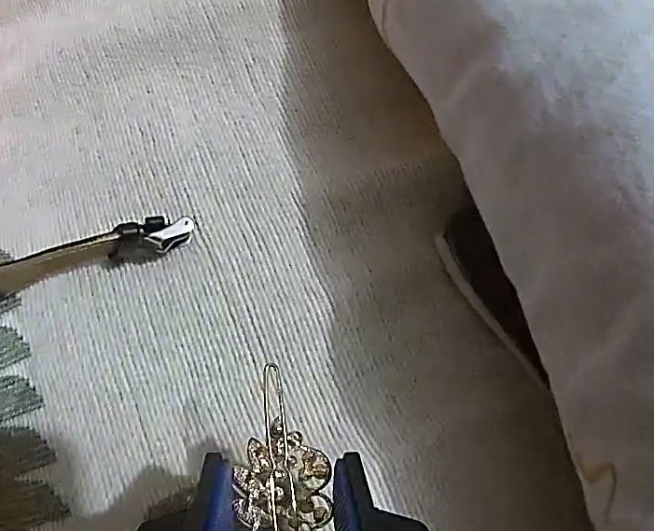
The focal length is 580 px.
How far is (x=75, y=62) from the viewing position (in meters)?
0.201

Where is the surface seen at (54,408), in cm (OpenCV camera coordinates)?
(-7.8, 4.0, 14.8)

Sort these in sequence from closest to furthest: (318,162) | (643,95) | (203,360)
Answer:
(643,95) → (203,360) → (318,162)

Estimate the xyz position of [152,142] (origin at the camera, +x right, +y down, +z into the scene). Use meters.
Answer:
(-0.058, -0.043, 0.187)

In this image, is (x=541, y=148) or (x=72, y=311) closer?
(x=541, y=148)

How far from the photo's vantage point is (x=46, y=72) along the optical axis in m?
0.201

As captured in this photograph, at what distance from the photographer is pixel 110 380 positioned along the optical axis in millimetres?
154

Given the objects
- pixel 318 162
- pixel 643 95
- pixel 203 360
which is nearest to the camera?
pixel 643 95

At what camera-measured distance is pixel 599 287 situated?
0.105 meters

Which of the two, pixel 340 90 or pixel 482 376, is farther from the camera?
pixel 340 90

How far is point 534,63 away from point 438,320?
0.080 metres

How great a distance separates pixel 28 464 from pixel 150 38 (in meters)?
0.156

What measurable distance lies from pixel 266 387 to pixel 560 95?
0.105 metres

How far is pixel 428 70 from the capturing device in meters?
0.152

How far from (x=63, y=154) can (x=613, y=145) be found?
6.73 inches

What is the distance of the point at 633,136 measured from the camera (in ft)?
0.323

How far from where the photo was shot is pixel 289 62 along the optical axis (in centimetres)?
19.6

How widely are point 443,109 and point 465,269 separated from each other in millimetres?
49

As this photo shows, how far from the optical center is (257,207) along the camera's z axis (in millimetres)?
179

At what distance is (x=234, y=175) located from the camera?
0.600ft

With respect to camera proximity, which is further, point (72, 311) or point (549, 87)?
point (72, 311)

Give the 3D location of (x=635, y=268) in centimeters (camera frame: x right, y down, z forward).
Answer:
(5.7, -0.1, 9.6)

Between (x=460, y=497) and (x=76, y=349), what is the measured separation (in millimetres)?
118
